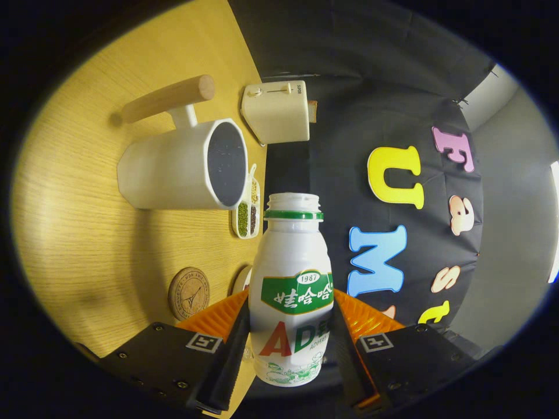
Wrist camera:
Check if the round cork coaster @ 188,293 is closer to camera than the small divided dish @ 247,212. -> yes
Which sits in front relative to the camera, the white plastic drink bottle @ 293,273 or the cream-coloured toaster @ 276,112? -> The white plastic drink bottle is closer.
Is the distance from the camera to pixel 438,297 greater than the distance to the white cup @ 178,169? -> yes
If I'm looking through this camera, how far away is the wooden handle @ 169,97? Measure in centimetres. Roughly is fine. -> Estimated at 7 centimetres.
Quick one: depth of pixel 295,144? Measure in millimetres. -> Its depth is about 747 millimetres.
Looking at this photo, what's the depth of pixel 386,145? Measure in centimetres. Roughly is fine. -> Estimated at 71 centimetres.
